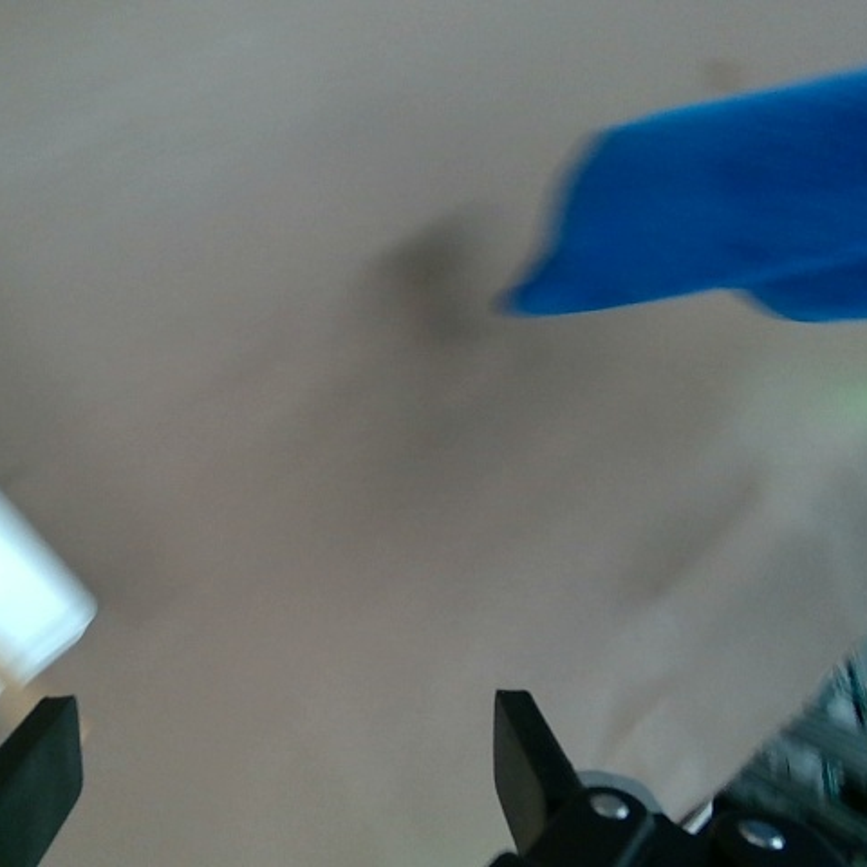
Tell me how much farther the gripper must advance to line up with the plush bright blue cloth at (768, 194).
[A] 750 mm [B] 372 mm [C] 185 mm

C

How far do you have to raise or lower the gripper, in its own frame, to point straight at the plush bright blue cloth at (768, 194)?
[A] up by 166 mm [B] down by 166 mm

A

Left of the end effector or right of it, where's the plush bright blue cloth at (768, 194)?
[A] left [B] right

B

